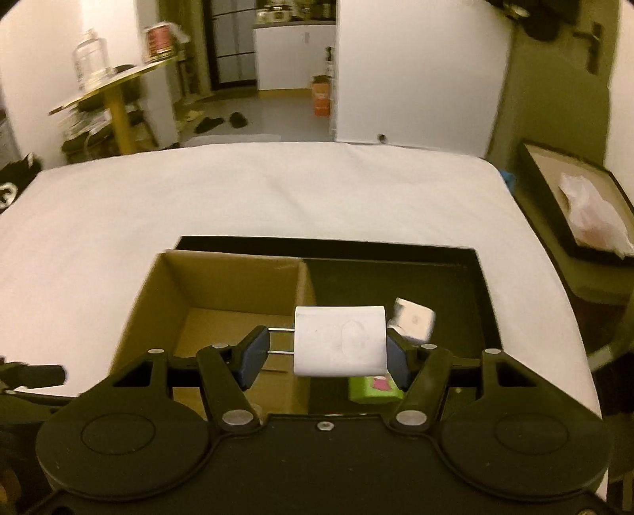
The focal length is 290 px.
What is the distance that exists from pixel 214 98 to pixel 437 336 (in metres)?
3.059

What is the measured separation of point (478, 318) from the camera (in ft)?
1.040

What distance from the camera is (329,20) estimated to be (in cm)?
192.3

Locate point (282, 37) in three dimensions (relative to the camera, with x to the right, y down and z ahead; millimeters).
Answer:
(-367, -1897, 1932)

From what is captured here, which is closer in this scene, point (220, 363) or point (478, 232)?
point (220, 363)

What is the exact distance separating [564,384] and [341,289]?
0.308 m

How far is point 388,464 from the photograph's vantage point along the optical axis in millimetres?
43

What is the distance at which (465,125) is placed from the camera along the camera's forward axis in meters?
1.368

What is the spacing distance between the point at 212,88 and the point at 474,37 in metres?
2.715

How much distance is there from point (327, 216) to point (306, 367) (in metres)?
0.354

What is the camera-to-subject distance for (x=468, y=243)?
0.412 metres

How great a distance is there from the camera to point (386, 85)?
1268mm

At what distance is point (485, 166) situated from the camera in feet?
1.903

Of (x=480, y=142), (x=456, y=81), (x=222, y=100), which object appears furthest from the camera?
(x=222, y=100)

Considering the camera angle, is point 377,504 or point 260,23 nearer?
point 377,504

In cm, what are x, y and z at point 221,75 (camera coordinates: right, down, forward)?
(-113.4, -203.4, 258.7)

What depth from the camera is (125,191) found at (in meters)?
0.535

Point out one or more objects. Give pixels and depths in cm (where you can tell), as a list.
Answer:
- plastic bag [594, 214]
- white plug charger [341, 341]: 12.3 cm
- yellow round side table [115, 91]: 72.4 cm
- white cube [412, 319]: 27.5 cm
